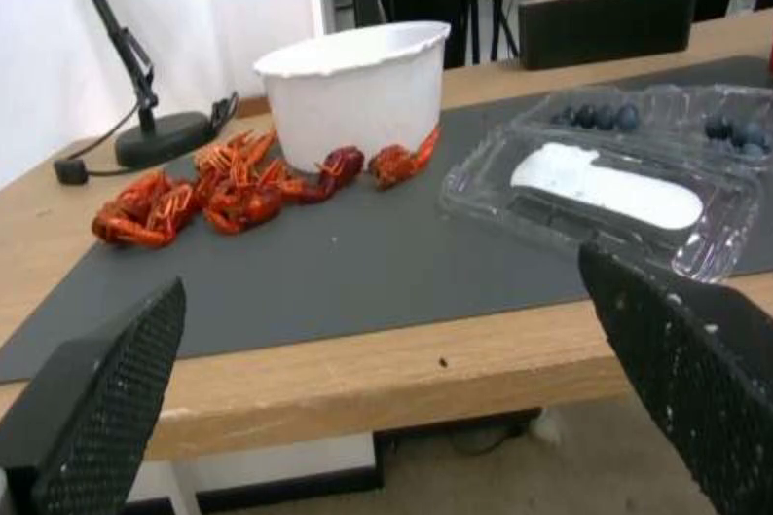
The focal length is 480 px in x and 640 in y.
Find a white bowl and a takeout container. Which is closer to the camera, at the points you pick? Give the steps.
White bowl: pixel (353, 102), depth ≈ 45.6 cm
Takeout container: pixel (730, 122), depth ≈ 37.0 cm
Depths: 37.0 < 45.6
Closer to the camera: takeout container
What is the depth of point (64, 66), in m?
0.842
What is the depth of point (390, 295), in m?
0.312
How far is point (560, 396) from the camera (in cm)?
24.3
